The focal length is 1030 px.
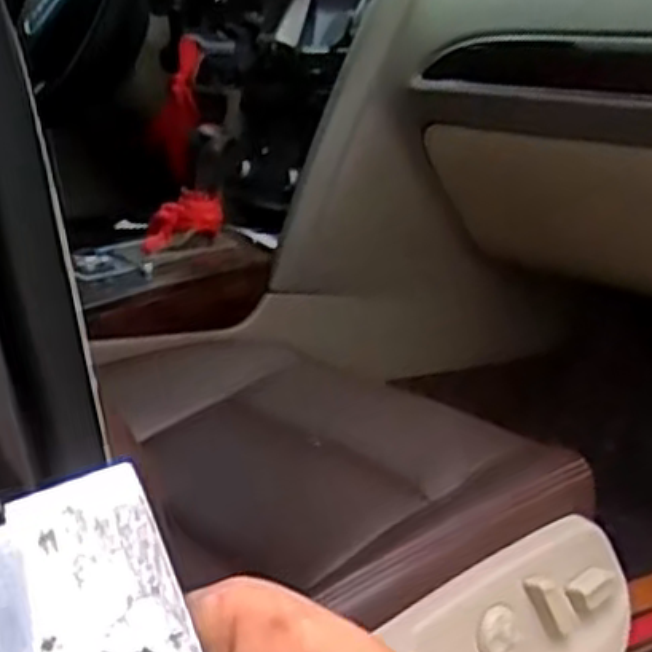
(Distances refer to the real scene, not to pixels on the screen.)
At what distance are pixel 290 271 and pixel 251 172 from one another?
0.239 metres

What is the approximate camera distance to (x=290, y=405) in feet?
3.281

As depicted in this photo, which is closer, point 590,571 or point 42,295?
point 42,295

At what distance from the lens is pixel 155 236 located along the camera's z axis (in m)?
1.187

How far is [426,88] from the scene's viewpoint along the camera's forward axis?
1.137 metres

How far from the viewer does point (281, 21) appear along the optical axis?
4.579ft

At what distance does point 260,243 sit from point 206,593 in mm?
1075

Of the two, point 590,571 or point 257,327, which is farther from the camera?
point 257,327

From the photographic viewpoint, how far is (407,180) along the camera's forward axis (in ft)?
3.864

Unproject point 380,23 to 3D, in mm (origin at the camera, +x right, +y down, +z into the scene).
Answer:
(60, -337, 1159)

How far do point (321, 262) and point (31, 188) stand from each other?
910 millimetres

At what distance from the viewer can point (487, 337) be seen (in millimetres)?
1292

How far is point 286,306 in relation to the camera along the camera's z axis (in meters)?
1.155

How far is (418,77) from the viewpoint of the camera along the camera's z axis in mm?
1136

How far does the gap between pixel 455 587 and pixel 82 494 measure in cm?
57.1

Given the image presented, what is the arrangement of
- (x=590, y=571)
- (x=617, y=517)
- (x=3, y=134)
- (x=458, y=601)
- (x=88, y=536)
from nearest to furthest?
(x=88, y=536), (x=3, y=134), (x=458, y=601), (x=590, y=571), (x=617, y=517)

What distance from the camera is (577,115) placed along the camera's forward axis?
39.96 inches

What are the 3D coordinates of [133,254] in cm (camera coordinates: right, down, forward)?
(-21.8, -8.1, 115.4)

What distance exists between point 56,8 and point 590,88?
77.4 cm

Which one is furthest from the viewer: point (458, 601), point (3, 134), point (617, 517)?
point (617, 517)

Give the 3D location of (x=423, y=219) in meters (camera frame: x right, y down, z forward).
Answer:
(0.112, -0.123, 1.194)

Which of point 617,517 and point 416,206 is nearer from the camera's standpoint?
point 416,206

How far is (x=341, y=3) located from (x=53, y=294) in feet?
3.782
